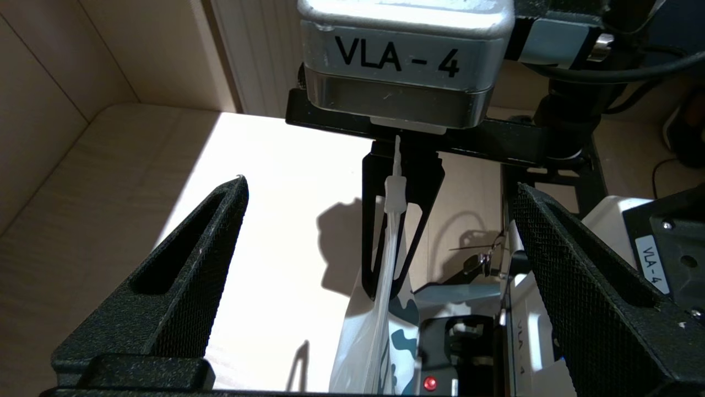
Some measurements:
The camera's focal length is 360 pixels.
The range from the camera to the spot at pixel 324,21 is 7 cm.
Weighing the spot at pixel 492,194 against the spot at pixel 411,60 for camera distance, the nearer is the spot at pixel 411,60.
The depth at the spot at pixel 265,337 is 29 cm.
